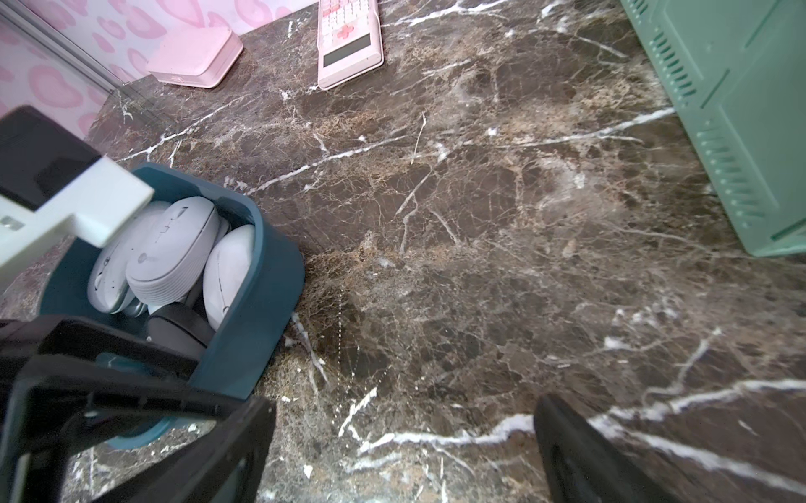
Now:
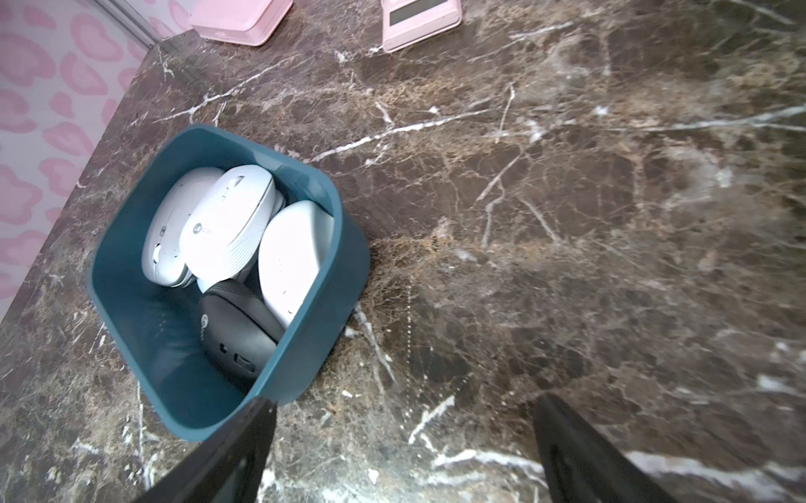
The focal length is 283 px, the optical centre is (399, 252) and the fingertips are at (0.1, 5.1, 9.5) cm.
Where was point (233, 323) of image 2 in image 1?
[178, 343]
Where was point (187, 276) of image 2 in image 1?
[127, 301]
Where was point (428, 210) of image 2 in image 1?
[357, 226]
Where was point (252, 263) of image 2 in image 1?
[198, 286]
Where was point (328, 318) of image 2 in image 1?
[259, 330]
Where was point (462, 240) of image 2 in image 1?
[384, 249]
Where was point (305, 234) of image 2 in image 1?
[243, 255]
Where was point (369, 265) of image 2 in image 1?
[304, 279]
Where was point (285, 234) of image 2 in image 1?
[226, 257]
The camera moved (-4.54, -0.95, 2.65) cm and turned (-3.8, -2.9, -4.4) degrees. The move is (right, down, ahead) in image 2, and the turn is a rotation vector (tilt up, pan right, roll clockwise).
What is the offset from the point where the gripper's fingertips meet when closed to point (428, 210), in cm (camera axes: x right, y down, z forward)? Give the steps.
Match in image 1: (357, 226)
Lens distortion: small
Without the rotation = (357, 226) rotated by (3.8, 2.9, 4.4) degrees = (374, 205)
Parallax in x = 374 - 428 = -54 px
Pixels from centre = 374 - 399 = -25 px
Depth = (focal length · move right - pixels from centre · move ahead) / parallax = (283 · (-4.54) - (-25) · 2.65) / (-54) = (-1284.82 - (-66.25)) / (-54) = -1218.57 / (-54) = 22.6 cm
Right of the camera ≈ 2.3 cm
Down from the camera ≈ -3.1 cm
From the fingertips = (right, down, depth) - fingertips = (2.3, -3.1, 22.6) - (0.1, 5.1, 9.5) = (2.2, -8.2, 13.1) cm
Between the fingers? no
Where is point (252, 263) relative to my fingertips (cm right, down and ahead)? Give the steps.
Match in image 1: (198, 286)
Lens distortion: small
Without the rotation = (198, 286) rotated by (3.8, 2.9, 4.4) degrees = (218, 252)
Parallax in x = 218 - 252 = -34 px
Pixels from centre = 218 - 399 = -181 px
Depth = (focal length · move right - pixels from centre · move ahead) / parallax = (283 · (-4.54) - (-181) · 2.65) / (-34) = (-1284.82 - (-479.65)) / (-34) = -805.17 / (-34) = 23.7 cm
Right of the camera = (x - centre x) · depth / focal length = (252 - 399) · 23.7 / 283 = -12.3 cm
Down from the camera = (y - centre y) · depth / focal length = (263 - 252) · 23.7 / 283 = 0.9 cm
From the fingertips = (right, down, depth) - fingertips = (-12.3, 0.9, 23.7) - (0.1, 5.1, 9.5) = (-12.4, -4.2, 14.2) cm
Between the fingers? no
